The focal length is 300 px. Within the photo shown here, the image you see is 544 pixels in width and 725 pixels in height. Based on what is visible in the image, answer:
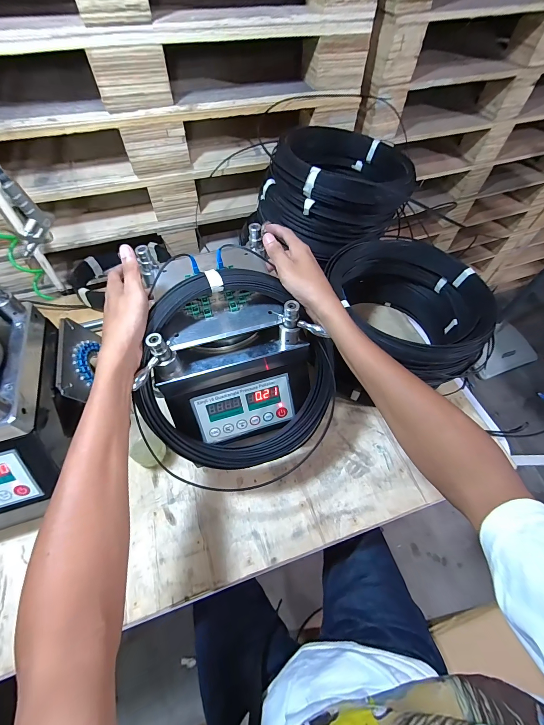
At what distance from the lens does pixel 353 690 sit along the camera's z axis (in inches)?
15.59

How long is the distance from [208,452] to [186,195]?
702mm

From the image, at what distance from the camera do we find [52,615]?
0.229 metres

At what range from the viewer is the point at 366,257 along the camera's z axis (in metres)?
0.615

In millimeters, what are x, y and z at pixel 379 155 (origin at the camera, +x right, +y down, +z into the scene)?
(258, -496, 729)

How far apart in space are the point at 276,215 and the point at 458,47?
994mm

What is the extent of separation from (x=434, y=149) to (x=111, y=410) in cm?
135.4

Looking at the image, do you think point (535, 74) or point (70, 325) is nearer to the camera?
point (70, 325)

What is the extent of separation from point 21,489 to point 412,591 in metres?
1.322

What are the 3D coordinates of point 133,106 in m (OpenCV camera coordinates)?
(-0.296, -0.546, 0.648)

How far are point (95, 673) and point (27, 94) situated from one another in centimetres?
112.0

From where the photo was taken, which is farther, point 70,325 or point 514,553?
point 70,325

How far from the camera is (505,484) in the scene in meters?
0.286

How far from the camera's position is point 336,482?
564 mm

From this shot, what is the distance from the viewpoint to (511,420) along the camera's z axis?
4.803 ft

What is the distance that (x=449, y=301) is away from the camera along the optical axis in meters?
0.617

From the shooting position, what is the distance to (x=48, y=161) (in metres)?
0.840

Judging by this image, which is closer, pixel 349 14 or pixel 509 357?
pixel 349 14

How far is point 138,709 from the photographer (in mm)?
925

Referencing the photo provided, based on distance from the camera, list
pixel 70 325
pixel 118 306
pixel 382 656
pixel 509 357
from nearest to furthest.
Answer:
1. pixel 118 306
2. pixel 382 656
3. pixel 70 325
4. pixel 509 357

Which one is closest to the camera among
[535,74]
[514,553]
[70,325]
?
[514,553]

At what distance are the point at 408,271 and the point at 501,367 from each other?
1.285 m

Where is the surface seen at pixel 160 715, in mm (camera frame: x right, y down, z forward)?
(-339, 1074, 928)
